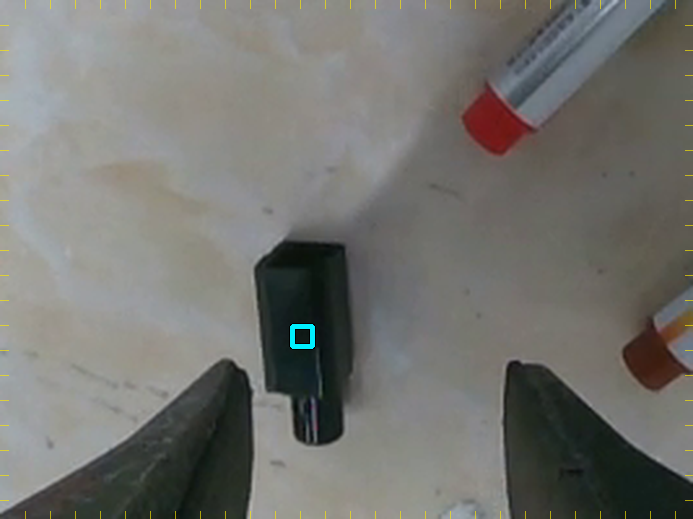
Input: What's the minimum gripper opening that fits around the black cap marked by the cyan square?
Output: ~1.4 centimetres
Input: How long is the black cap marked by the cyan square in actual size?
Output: ~3.5 centimetres
